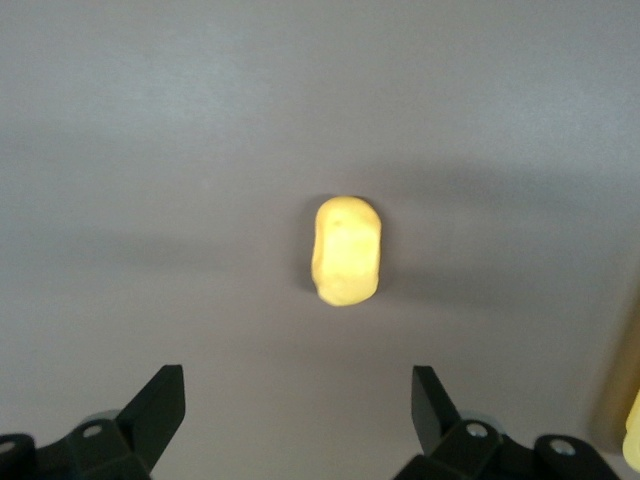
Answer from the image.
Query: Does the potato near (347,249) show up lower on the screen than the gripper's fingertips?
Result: no
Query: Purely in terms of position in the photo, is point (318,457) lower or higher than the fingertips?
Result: lower
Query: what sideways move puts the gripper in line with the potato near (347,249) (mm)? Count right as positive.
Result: 28
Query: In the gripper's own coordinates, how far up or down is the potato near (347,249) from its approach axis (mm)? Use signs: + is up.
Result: 48
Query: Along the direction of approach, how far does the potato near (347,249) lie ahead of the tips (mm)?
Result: 124
